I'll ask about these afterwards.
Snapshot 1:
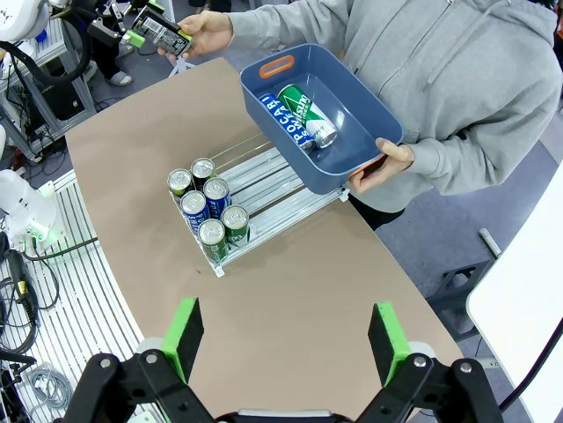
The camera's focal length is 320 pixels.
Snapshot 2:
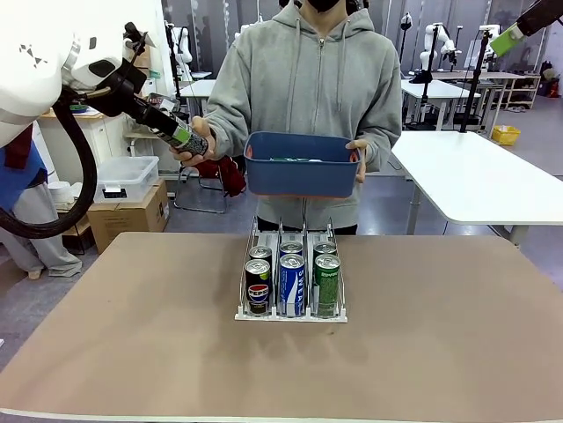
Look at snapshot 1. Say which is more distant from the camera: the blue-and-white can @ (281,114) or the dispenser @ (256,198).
The dispenser.

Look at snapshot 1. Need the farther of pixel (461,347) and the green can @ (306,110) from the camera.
Pixel (461,347).

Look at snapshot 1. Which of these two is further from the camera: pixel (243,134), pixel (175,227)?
Pixel (243,134).

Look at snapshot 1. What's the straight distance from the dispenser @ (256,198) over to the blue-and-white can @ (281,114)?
27.0 cm.

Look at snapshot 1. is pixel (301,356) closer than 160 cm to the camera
Yes.

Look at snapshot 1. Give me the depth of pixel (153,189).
77.2 cm.

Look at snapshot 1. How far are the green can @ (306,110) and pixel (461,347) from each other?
172.4 cm.

